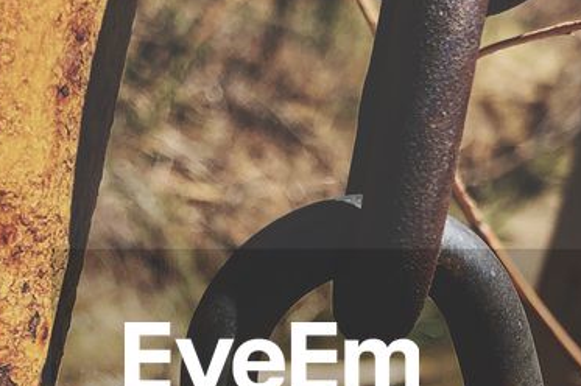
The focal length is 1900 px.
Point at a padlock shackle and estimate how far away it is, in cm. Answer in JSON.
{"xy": [318, 263], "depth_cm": 21.2}
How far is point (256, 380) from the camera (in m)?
0.222
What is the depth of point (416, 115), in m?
0.200
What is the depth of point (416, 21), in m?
0.200
